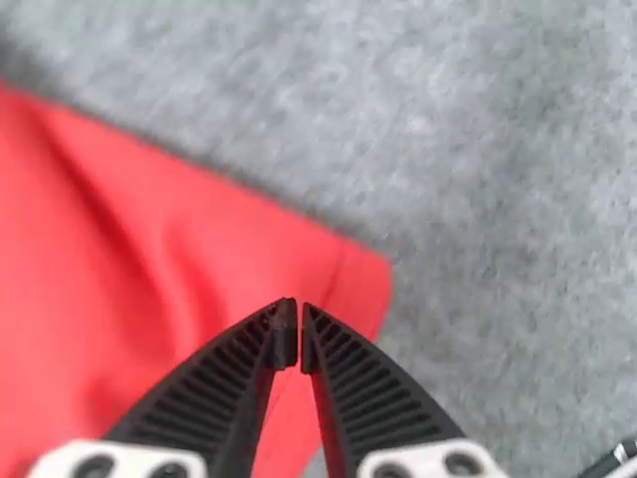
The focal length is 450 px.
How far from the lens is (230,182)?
0.476 feet

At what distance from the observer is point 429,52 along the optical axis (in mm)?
153

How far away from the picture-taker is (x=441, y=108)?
157 millimetres

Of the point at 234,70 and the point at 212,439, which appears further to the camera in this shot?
the point at 234,70

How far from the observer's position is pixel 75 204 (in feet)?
0.436

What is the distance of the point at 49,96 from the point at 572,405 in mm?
222

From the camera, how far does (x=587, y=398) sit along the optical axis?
0.616 feet

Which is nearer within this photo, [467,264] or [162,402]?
[162,402]

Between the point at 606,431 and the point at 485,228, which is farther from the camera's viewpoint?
the point at 606,431

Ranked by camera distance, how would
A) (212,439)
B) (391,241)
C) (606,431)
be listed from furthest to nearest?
(606,431) → (391,241) → (212,439)

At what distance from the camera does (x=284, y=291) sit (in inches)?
5.51

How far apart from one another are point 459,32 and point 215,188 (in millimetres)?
98

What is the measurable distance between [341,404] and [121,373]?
0.278 ft

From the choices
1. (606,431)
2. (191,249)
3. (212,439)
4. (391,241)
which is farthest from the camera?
(606,431)

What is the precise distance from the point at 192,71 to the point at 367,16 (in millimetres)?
60

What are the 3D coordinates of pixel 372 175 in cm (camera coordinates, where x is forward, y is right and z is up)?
(15.6, 1.5, 2.2)

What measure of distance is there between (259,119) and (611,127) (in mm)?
131

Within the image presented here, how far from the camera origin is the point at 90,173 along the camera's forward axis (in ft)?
0.434

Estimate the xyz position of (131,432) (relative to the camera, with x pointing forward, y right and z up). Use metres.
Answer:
(0.080, -0.035, -0.034)

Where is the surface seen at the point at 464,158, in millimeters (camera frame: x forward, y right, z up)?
(161, 49, 29)

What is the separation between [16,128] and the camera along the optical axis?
13.0 cm

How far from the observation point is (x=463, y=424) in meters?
0.178

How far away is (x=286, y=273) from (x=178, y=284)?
0.033 meters
